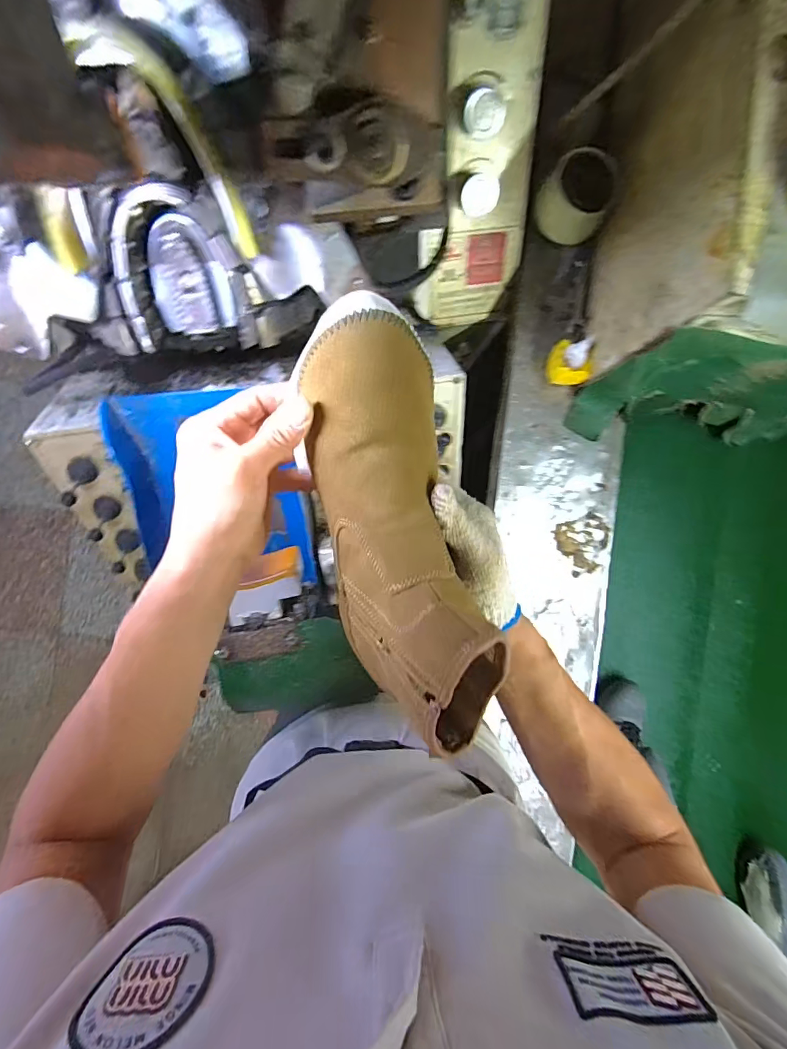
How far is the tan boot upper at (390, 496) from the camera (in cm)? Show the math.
Edge pixels: (333, 303), (454, 754)
Actual span ≈ 30.7 cm
Span in pixels = √((454 - 333)² + (754 - 303)²) = 467 px
Focal length ≈ 450 px
Depth = focal length · actual span / span in pixels = 450 · 30.7 / 467 = 29.6 cm
